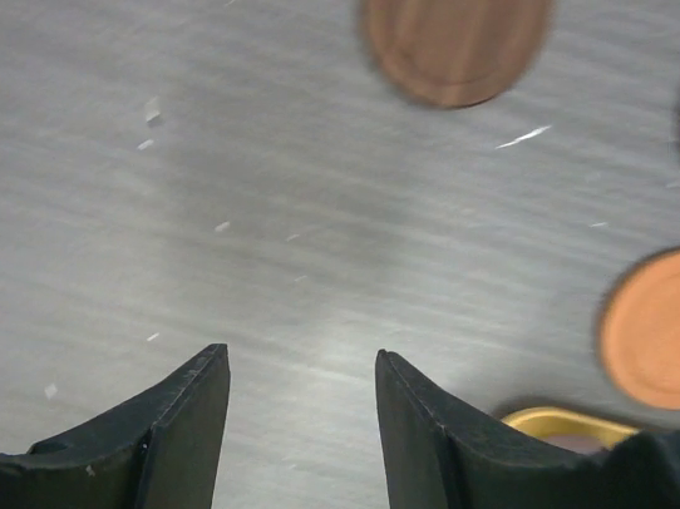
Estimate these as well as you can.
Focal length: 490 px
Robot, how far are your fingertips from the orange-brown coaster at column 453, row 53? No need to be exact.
17 cm
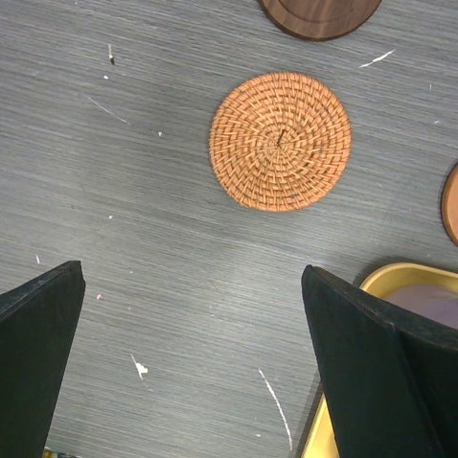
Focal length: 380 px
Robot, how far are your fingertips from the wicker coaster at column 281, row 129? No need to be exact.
16 cm
